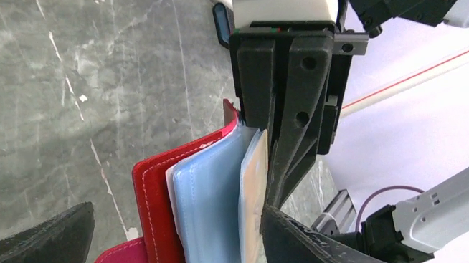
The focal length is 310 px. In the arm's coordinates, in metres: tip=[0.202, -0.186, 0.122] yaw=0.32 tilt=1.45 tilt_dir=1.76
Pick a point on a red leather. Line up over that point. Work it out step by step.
Red leather: pixel (121, 261)
Spot straight below the gripper: (176, 210)
Gap right in the image ≈ -0.012 m
Gap up in the image ≈ -0.022 m
Image right, in the arm's axes = (cos(yaw), sin(yaw)) = (cos(0.32), sin(0.32)) = (0.949, 0.315)
Image up, in the arm's axes = (-sin(yaw), cos(yaw)) = (-0.315, 0.949)
Move = gap right * image right + gap up * image up = -0.012 * (0.949, 0.315) + (-0.022) * (-0.315, 0.949) = (-0.004, -0.025) m
Goal = tip + move = (0.202, -0.186) + (-0.004, -0.025) = (0.198, -0.211) m
Length of the move = sqrt((-0.004)^2 + (-0.025)^2) = 0.025 m
Lined up to begin with (within 0.02 m)? 0.025 >= 0.02, so no
